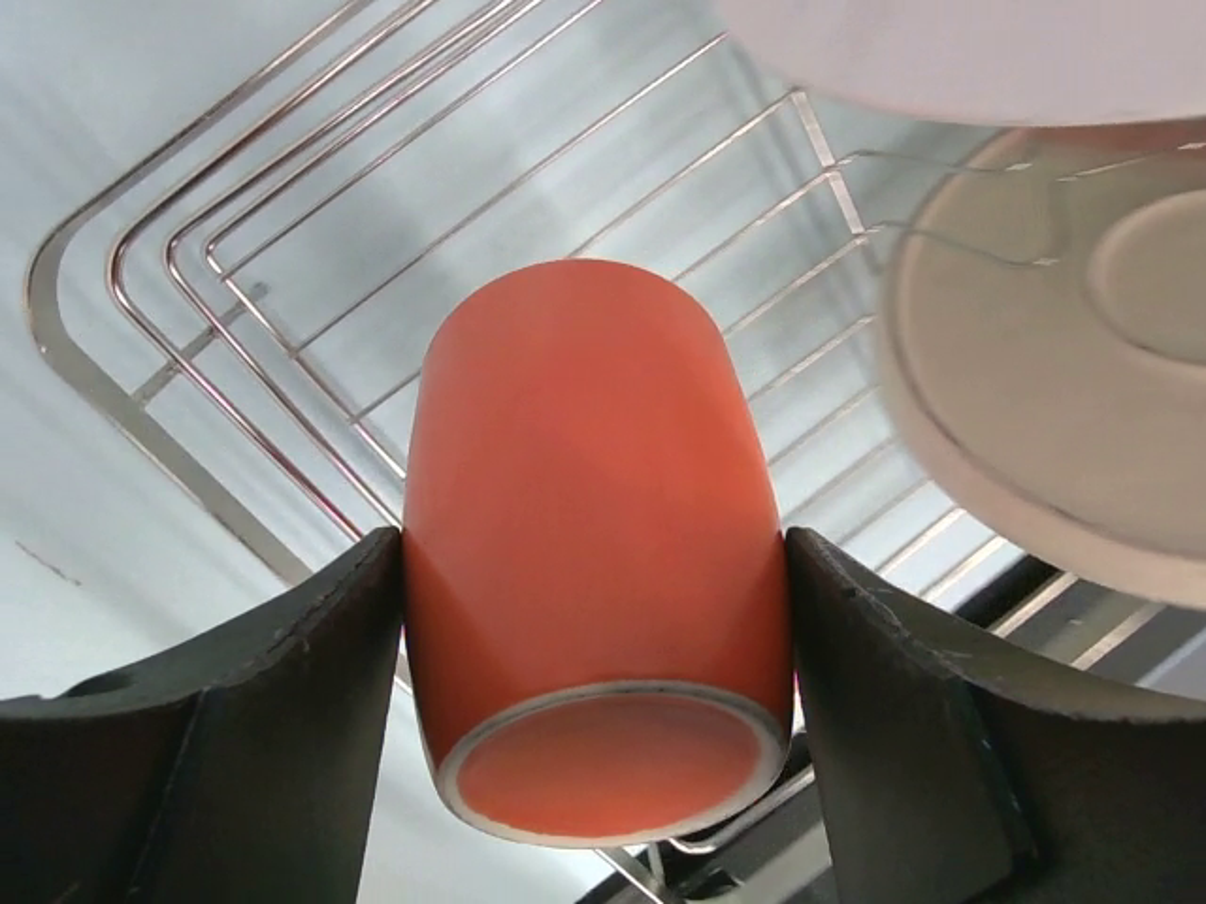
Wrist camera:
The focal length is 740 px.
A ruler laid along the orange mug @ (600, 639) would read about 116 millimetres.
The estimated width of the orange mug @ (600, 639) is 67 millimetres.
